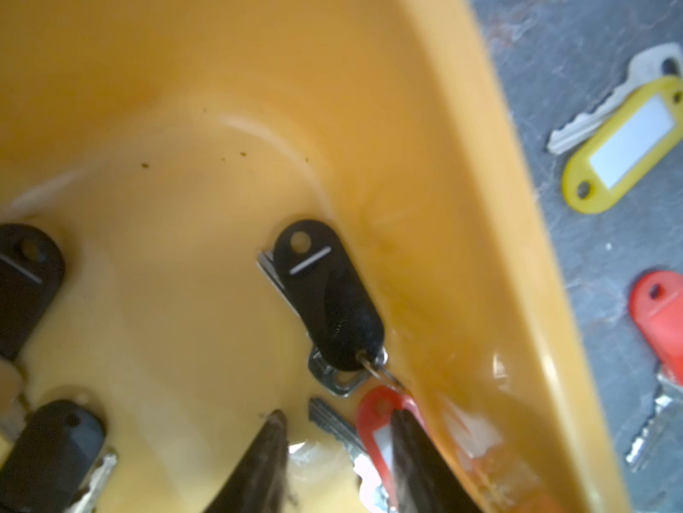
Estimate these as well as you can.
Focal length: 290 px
To move the view from the black-tagged key at (326, 293) over to the red-tagged key at (670, 317), should the frame pan left or right?
[A] left
[B] right
=> B
Assuming the lens faces south, is the black-tagged key at (326, 293) west or east of the silver key at (676, 398)?
[A] west
[B] east
=> B
When handing tools across in bottom-to-top image order, which of the black-tagged key at (326, 293) or the silver key at (676, 398) passes over last?
[A] the black-tagged key
[B] the silver key
=> A
